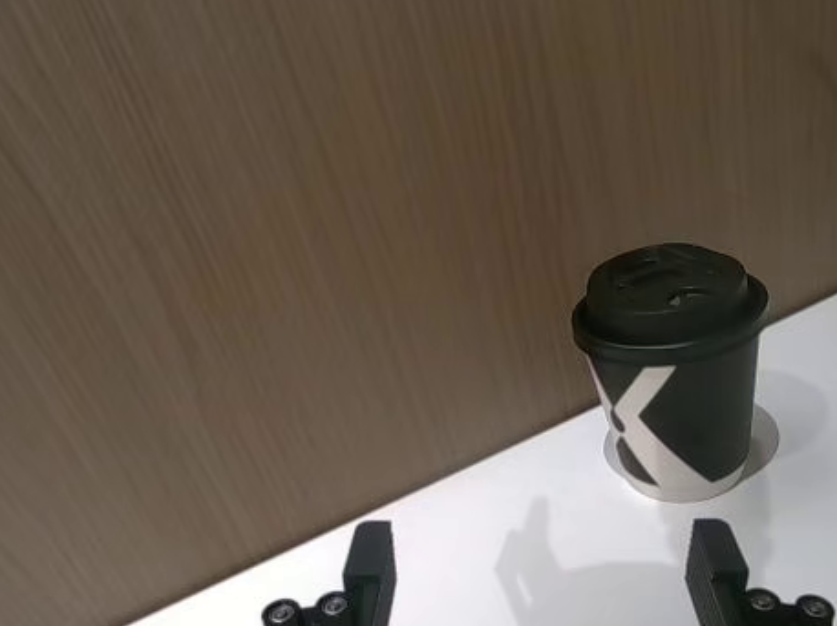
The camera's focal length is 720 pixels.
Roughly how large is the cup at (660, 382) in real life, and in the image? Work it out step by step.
Actual size ≈ 12.2 cm
Opposite edges: (646, 493), (678, 243)
Size in pixels = √((678 − 646)² + (493 − 243)²) = 252 px
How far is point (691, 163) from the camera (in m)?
0.42
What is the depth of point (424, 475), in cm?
41.4
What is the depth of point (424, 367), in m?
0.39
